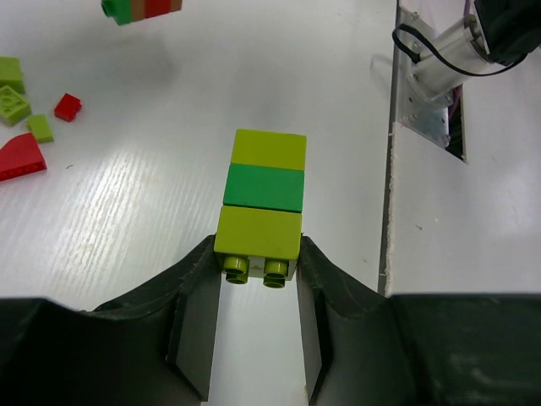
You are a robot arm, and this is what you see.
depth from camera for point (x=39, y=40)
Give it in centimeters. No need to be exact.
23 cm

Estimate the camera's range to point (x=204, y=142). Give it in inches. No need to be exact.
11 in

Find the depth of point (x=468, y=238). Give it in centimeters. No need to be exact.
39 cm

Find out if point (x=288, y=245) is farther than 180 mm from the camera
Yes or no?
no

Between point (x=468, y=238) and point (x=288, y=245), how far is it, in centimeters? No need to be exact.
35 cm

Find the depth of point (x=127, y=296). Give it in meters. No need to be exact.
0.08 m

